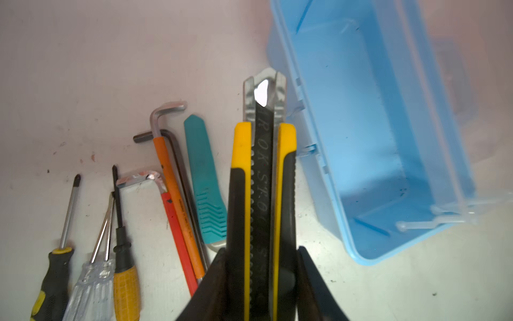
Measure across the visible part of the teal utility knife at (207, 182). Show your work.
Actual size ≈ 2.8 cm
Endpoints: (192, 185), (217, 181)
Size in the image = √((217 − 192)² + (185 − 181)²) = 25 px
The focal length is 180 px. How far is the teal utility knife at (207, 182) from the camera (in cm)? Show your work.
Depth = focal length × actual size ÷ size in the image = 180 × 2.8 ÷ 25 = 20.2 cm
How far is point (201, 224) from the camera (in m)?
0.207
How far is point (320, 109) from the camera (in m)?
0.244
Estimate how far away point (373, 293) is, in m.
0.242
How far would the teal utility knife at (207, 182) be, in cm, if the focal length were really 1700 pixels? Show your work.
Depth = focal length × actual size ÷ size in the image = 1700 × 2.8 ÷ 25 = 190.4 cm
